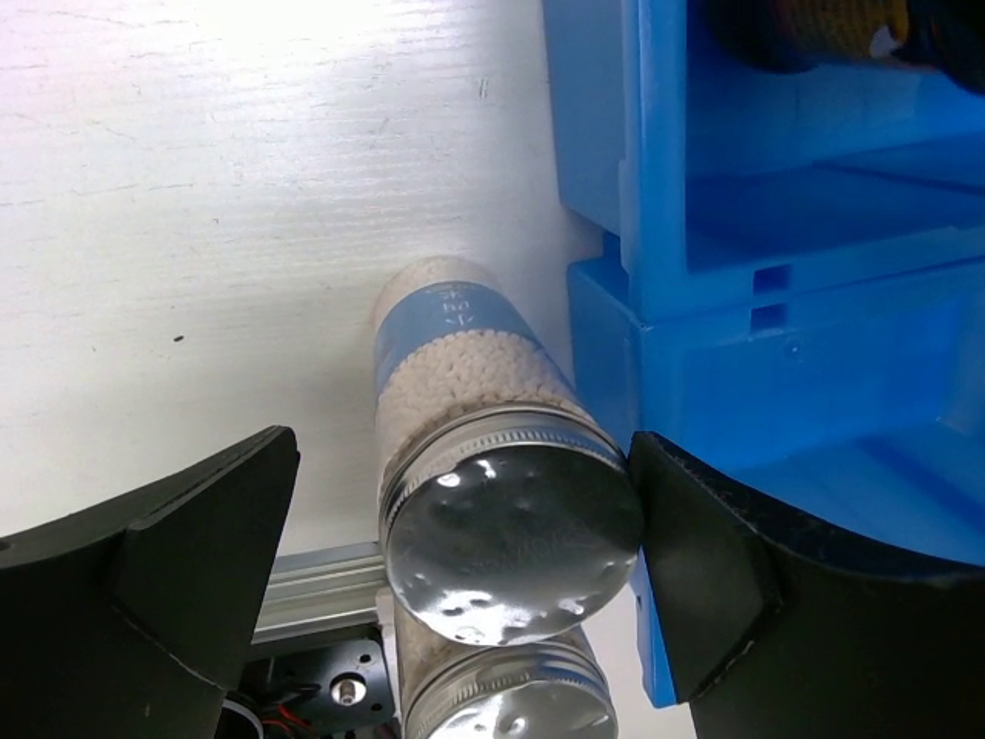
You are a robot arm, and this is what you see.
object width the silver-capped jar at <511, 516>	5.5 centimeters.
farther from viewpoint the grey-white-capped jar at <542, 688> vs the silver-capped jar at <511, 516>	The grey-white-capped jar.
